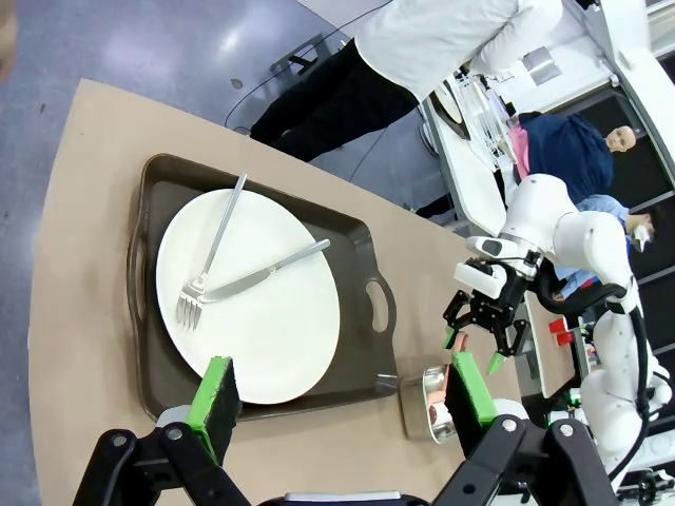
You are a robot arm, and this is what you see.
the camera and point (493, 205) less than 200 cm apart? yes
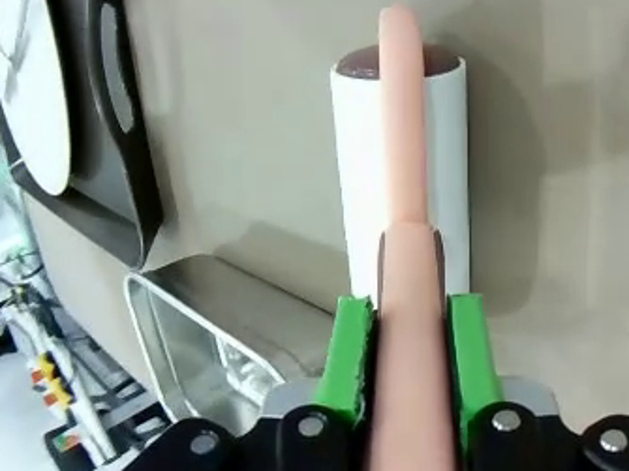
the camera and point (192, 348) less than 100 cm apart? yes
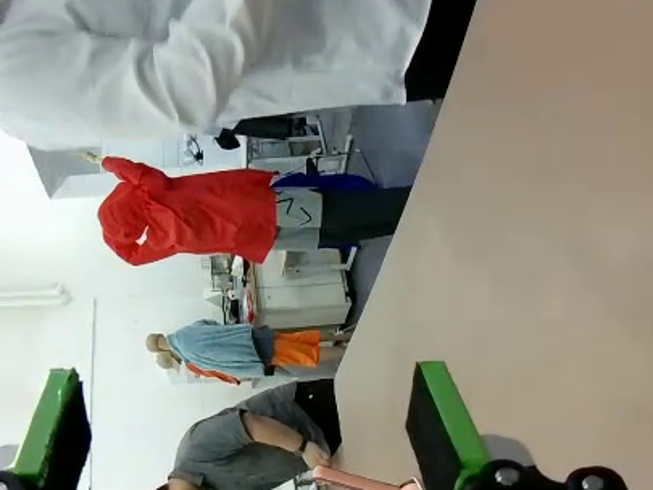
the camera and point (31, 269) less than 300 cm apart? no
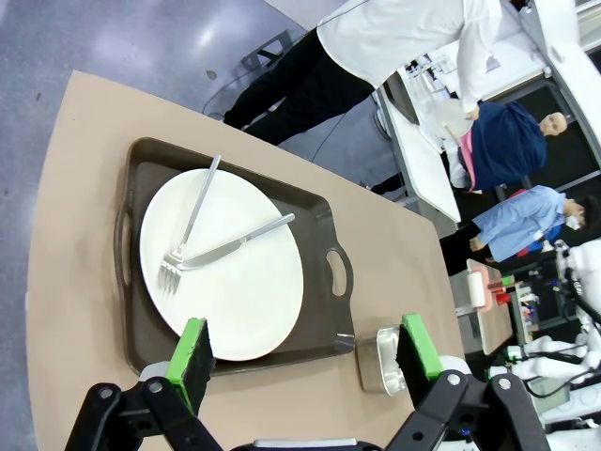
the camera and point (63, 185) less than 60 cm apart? yes
